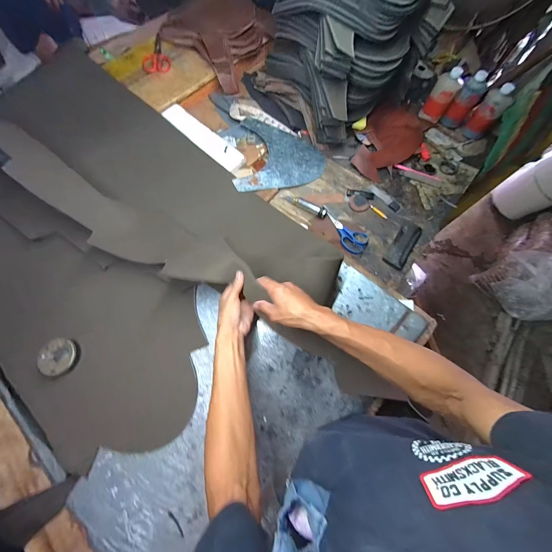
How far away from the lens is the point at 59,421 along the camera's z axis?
506 millimetres

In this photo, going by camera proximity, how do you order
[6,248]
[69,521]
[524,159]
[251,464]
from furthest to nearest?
1. [524,159]
2. [6,248]
3. [69,521]
4. [251,464]

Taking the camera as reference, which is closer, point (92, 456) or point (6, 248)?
point (92, 456)

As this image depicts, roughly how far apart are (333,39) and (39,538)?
1.17 metres

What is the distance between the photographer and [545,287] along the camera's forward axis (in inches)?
49.40

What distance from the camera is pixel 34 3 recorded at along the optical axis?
4.020ft

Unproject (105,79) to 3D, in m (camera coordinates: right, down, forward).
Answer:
(-0.516, -0.595, 0.750)

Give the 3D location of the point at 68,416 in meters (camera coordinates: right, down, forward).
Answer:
(-0.429, 0.291, 0.513)

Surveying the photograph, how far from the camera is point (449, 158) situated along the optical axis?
31.62 inches

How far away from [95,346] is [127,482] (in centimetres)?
28.3

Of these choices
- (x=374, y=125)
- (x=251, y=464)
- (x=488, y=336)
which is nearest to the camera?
(x=251, y=464)

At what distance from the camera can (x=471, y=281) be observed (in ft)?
4.88

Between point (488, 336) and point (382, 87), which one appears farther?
point (488, 336)

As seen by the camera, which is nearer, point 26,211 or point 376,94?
point 26,211

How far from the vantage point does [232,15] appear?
817 millimetres

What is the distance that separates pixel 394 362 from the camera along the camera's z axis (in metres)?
0.37

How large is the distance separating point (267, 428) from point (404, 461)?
0.30 metres

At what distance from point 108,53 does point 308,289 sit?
42.86 inches

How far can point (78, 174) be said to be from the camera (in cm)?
58.2

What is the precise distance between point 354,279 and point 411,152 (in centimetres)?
50.7

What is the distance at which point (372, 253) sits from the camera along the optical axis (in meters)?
0.67

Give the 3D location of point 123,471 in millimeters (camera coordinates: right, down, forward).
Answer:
(-301, 384, 487)

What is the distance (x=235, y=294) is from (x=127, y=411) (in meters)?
0.38
